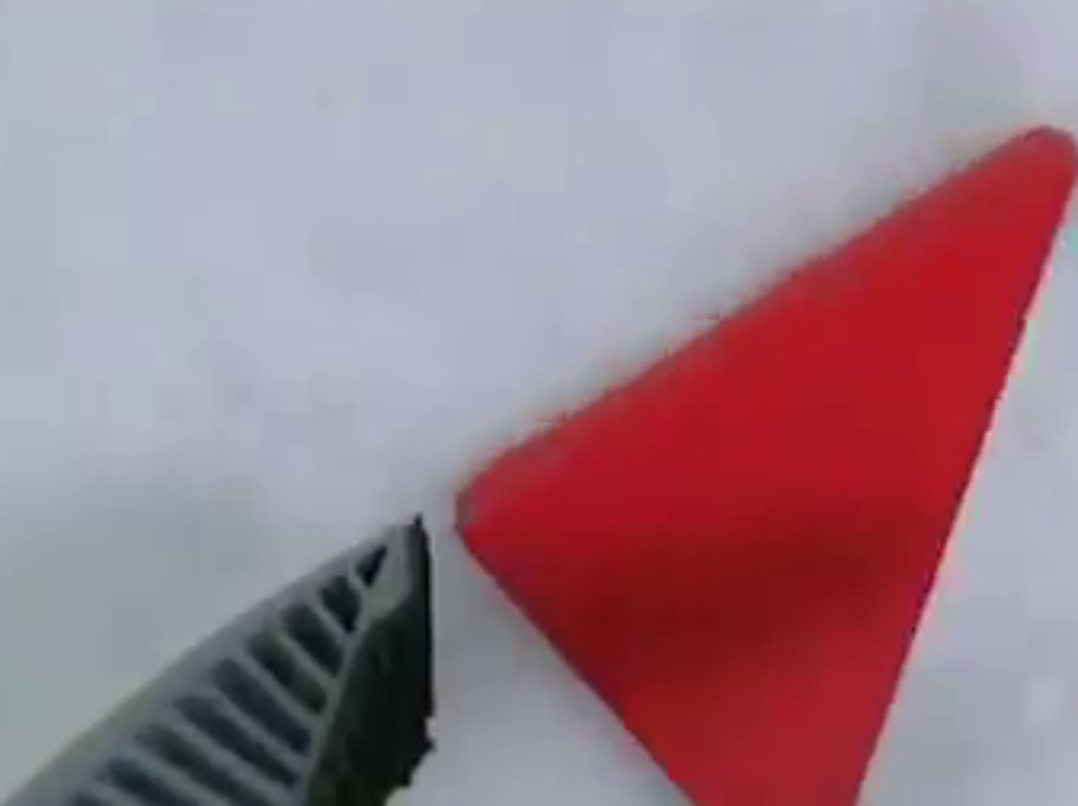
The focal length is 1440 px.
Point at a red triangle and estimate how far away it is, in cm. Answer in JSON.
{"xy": [689, 609], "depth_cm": 15.2}
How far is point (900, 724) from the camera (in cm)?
17.5
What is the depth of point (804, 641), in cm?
15.5
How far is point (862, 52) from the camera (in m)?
0.137
